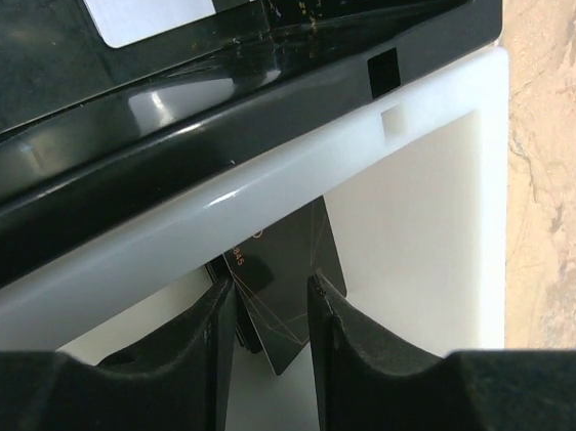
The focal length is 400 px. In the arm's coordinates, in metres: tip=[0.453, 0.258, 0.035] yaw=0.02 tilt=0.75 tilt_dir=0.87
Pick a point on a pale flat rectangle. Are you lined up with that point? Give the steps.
Pale flat rectangle: pixel (161, 8)
Going straight down, the gripper lands at: (259, 271)
Gap right in the image ≈ -0.029 m
Gap up in the image ≈ 0.089 m
Image right, in the arm's axes = (cos(yaw), sin(yaw)) = (cos(0.02), sin(0.02)) = (1.000, 0.020)
Image up, in the arm's axes = (-sin(yaw), cos(yaw)) = (-0.020, 1.000)
Move = gap right × image right + gap up × image up = -0.029 × (1.000, 0.020) + 0.089 × (-0.020, 1.000) = (-0.031, 0.088) m
Target = tip + move = (0.453, 0.258) + (-0.031, 0.088) = (0.422, 0.346) m
Length of the move = √((-0.031)² + 0.088²) = 0.093 m
Lined up (within 0.02 m)? 0.093 ≥ 0.02, so no
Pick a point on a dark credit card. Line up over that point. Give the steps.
Dark credit card: pixel (294, 279)
Going straight down, the gripper lands at: (259, 271)
Gap right in the image ≈ 0.017 m
Gap up in the image ≈ -0.008 m
Image right, in the arm's axes = (cos(yaw), sin(yaw)) = (cos(0.02), sin(0.02)) = (1.000, 0.020)
Image up, in the arm's axes = (-sin(yaw), cos(yaw)) = (-0.020, 1.000)
Move = gap right × image right + gap up × image up = 0.017 × (1.000, 0.020) + (-0.008) × (-0.020, 1.000) = (0.017, -0.008) m
Target = tip + move = (0.453, 0.258) + (0.017, -0.008) = (0.470, 0.250) m
Length of the move = √(0.017² + (-0.008)²) = 0.019 m
Lined up before moving (within 0.02 m)? 0.019 < 0.02, so yes
